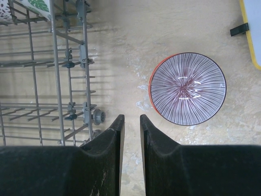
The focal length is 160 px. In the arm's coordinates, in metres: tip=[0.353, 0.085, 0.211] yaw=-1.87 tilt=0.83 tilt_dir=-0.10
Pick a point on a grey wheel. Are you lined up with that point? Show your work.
Grey wheel: pixel (98, 116)
Spot straight below the gripper: (152, 99)
Error right in the image ~ -0.110 m
Error up in the image ~ -0.036 m
Image right, in the arm's axes = (cos(yaw), sin(yaw)) = (cos(-1.87), sin(-1.87)) = (-0.295, -0.956)
Image up, in the arm's axes = (-sin(yaw), cos(yaw)) = (0.956, -0.295)
Move = error right * image right + error up * image up = -0.110 * (-0.295, -0.956) + (-0.036) * (0.956, -0.295) = (-0.002, 0.116) m
New position = tip + move = (0.353, 0.085) + (-0.002, 0.116) = (0.351, 0.201) m
Length of the move = sqrt((-0.002)**2 + 0.116**2) = 0.116 m
Lined up (within 0.02 m)? 0.116 >= 0.02, so no
